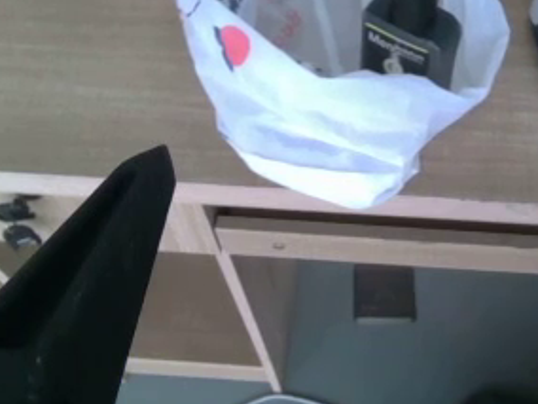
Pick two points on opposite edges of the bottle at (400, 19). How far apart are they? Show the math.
Real span ≈ 6.5 cm
Edges: (364, 16), (462, 26)
Span in pixels = √((462 − 364)² + (26 − 16)²) = 99 px
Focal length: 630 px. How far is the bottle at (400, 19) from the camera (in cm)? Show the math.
Depth = focal length × real span / span in pixels = 630 × 6.5 / 99 = 41.4 cm
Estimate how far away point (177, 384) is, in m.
1.08
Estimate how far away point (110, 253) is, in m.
0.10
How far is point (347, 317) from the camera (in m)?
1.14
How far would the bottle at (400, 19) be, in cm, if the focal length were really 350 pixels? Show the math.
Depth = focal length × real span / span in pixels = 350 × 6.5 / 99 = 23.0 cm
